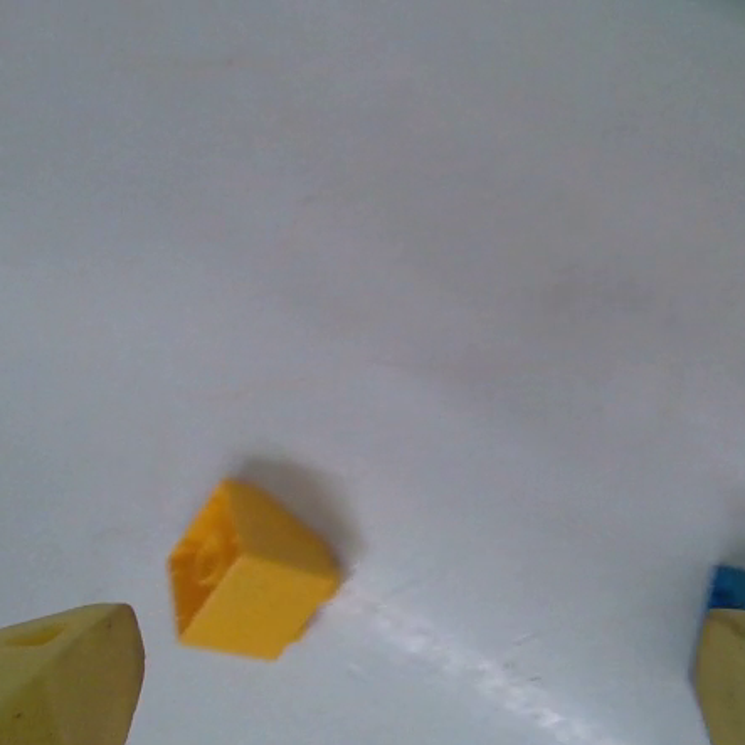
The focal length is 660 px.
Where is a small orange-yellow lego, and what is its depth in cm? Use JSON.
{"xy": [251, 570], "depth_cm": 15.9}
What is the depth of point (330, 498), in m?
0.18
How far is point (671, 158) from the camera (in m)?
0.15
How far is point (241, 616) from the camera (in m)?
0.17
